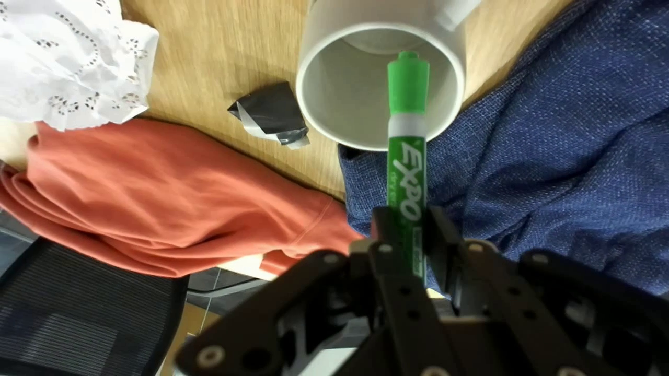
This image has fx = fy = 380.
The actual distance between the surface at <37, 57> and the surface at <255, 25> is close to 0.18m.
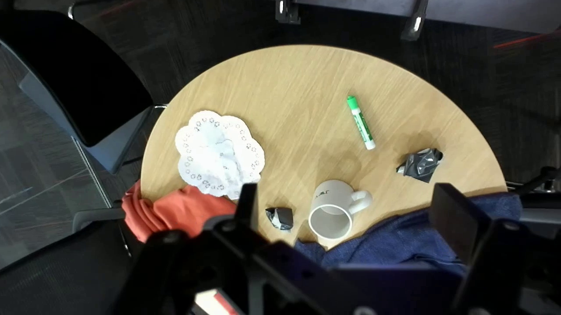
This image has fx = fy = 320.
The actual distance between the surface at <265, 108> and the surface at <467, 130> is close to 0.41m.
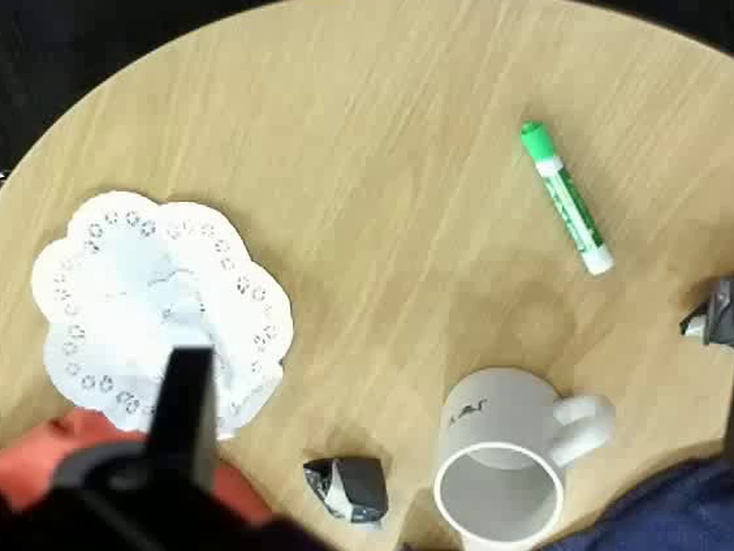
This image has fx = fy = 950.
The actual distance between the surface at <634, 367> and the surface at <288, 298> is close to 0.27m.
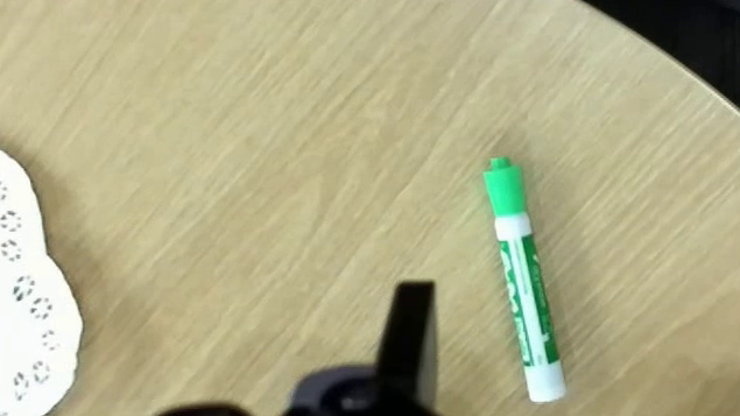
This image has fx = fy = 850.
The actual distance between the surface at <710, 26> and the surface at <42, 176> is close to 0.87m.
